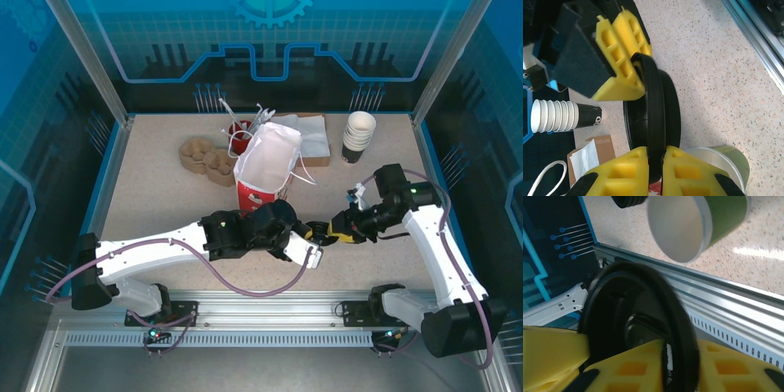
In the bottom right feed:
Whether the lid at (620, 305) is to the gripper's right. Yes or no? no
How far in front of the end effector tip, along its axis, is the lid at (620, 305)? 1.6 inches
